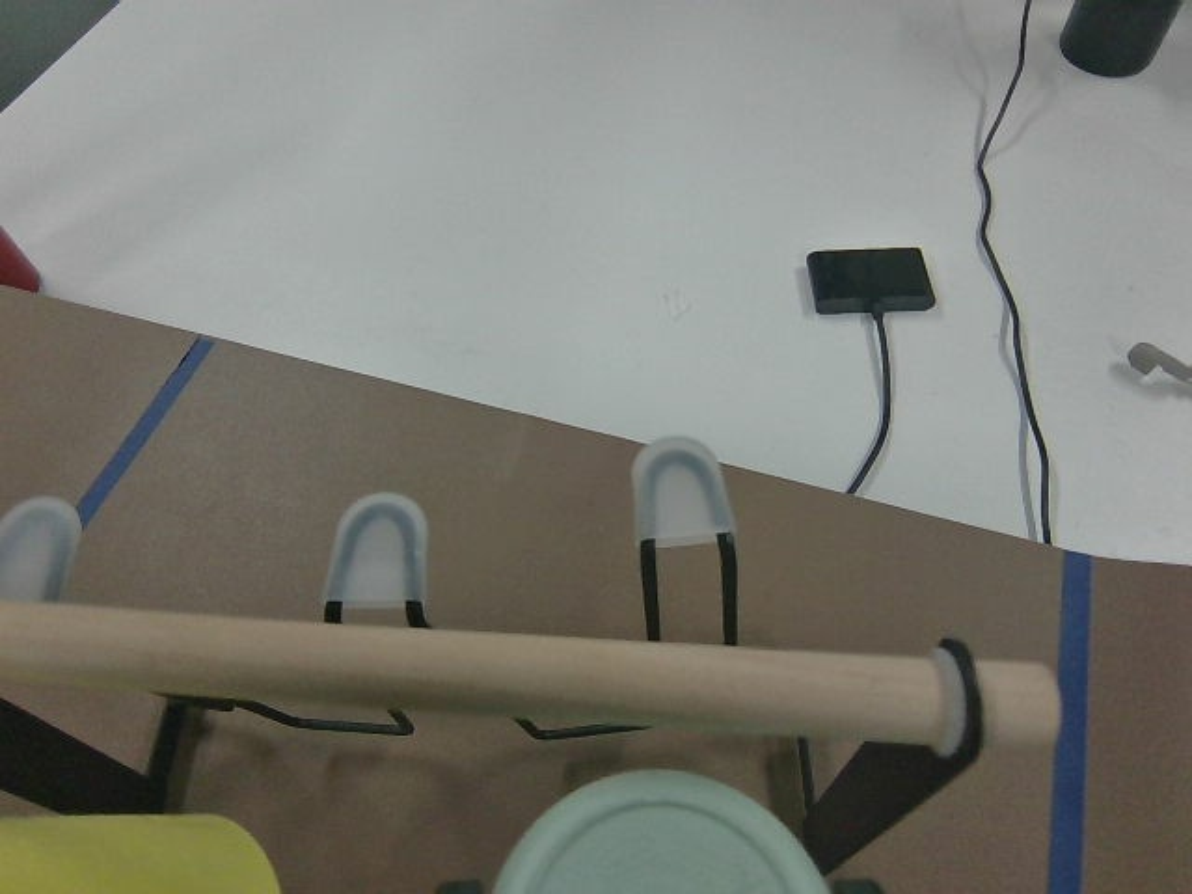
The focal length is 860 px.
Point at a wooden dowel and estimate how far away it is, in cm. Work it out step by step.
Pixel: (561, 678)
Edge pixels: (470, 711), (475, 634)
Apparent span = sqrt((475 - 470)^2 + (711 - 634)^2) = 77 px
Actual span ≈ 1.3 cm
Distance = focal length * actual span / apparent span = 860 * 1.3 / 77 = 14.5 cm
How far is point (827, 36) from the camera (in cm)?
71.3
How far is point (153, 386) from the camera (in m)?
0.410
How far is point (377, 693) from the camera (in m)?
0.147
